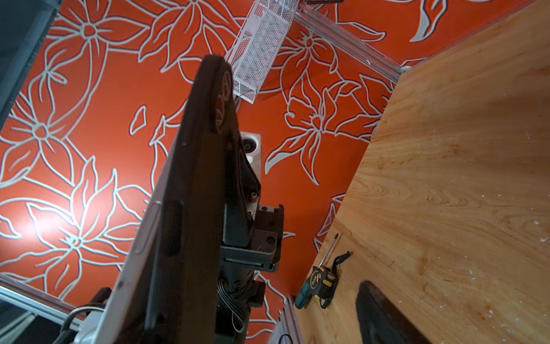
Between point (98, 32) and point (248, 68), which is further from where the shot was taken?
point (98, 32)
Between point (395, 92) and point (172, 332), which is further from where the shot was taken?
point (395, 92)
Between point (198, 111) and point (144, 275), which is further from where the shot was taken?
point (198, 111)
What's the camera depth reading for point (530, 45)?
33.0 cm
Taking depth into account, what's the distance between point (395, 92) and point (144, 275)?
73.9 cm
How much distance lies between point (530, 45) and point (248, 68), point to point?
48.3 cm
